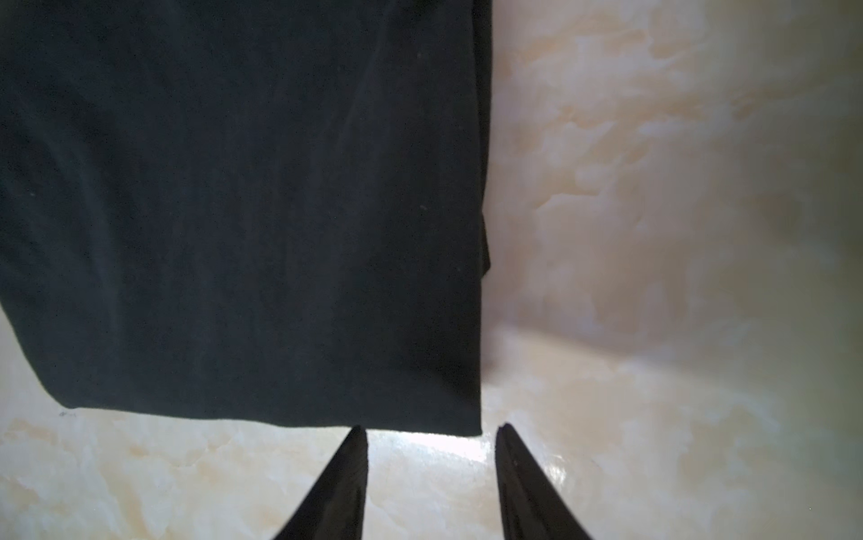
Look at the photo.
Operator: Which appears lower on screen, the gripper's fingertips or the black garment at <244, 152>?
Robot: the gripper's fingertips
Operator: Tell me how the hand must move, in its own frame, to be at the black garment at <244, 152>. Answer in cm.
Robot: left by 8.6 cm, up by 6.9 cm, forward by 9.2 cm
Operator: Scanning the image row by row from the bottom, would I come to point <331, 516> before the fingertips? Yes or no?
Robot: yes
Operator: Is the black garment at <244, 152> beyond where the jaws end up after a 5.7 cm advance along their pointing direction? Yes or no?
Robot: yes
